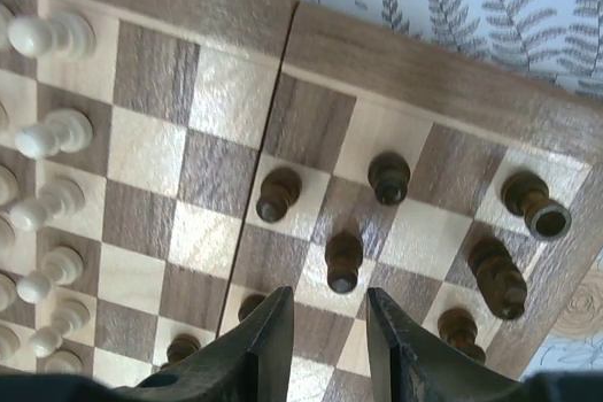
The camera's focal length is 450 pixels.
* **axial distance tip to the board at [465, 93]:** 61 mm
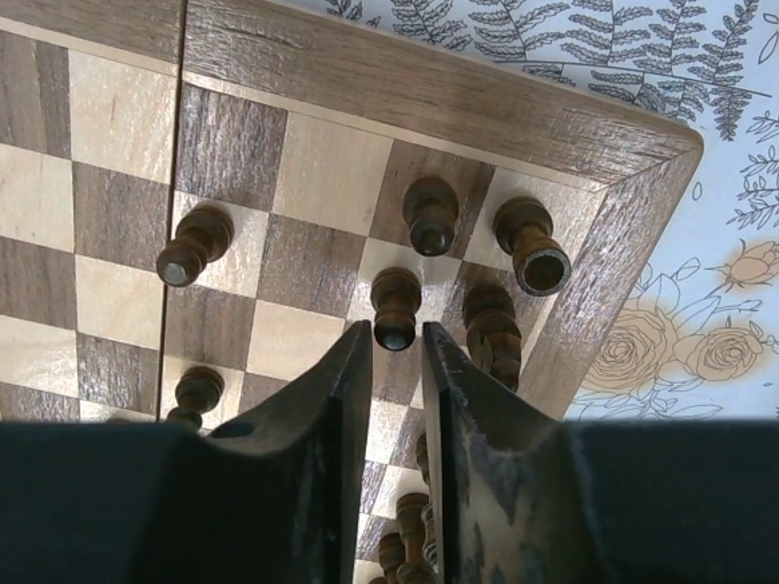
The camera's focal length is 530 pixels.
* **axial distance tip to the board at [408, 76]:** 44 mm
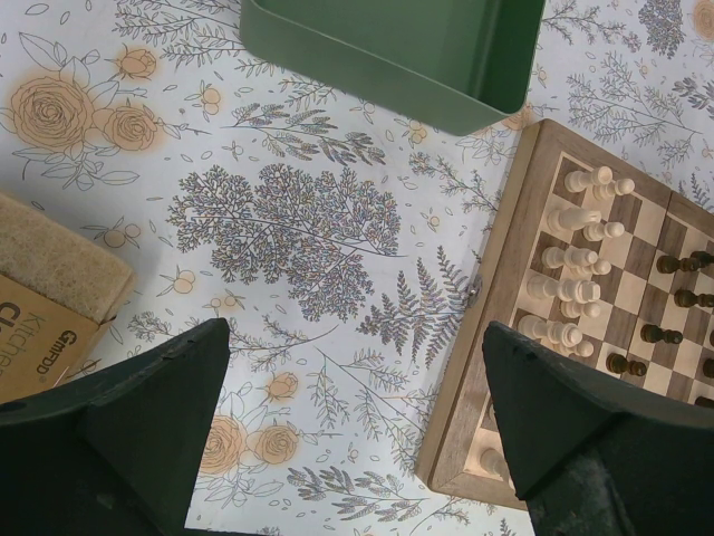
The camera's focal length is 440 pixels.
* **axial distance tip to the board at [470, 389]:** 56 mm
